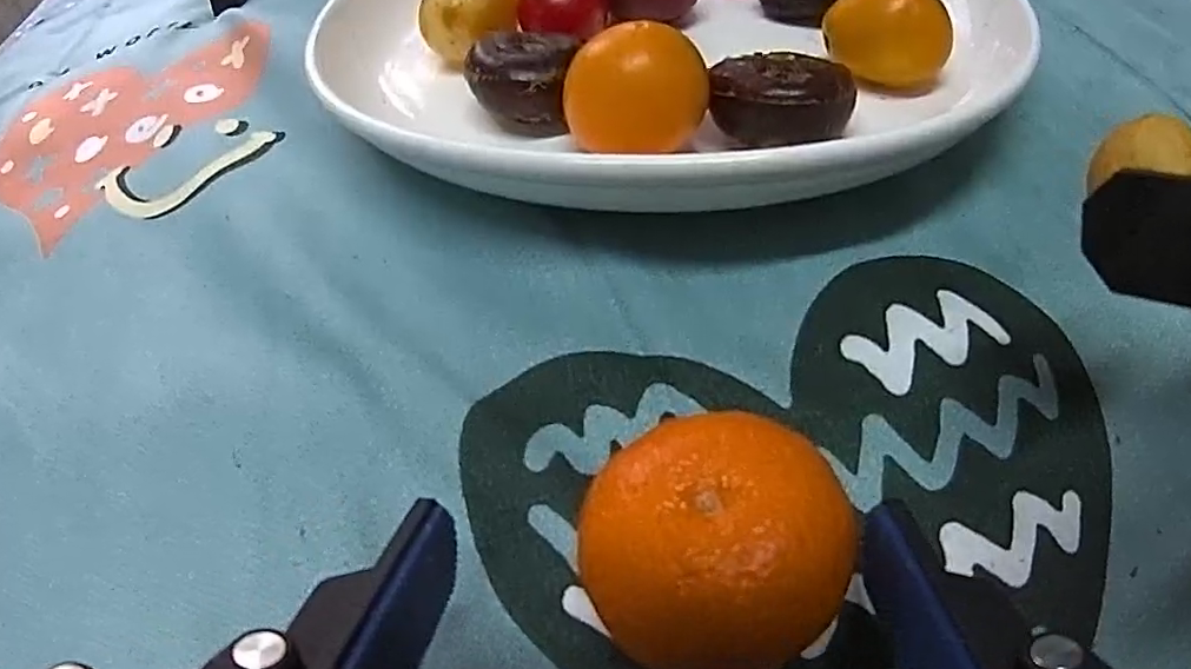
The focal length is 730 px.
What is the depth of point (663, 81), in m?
0.17
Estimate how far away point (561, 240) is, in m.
0.19
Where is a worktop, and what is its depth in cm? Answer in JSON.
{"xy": [127, 398], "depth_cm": 15.6}
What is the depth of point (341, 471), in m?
0.14
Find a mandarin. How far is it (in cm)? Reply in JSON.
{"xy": [716, 545], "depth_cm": 10.1}
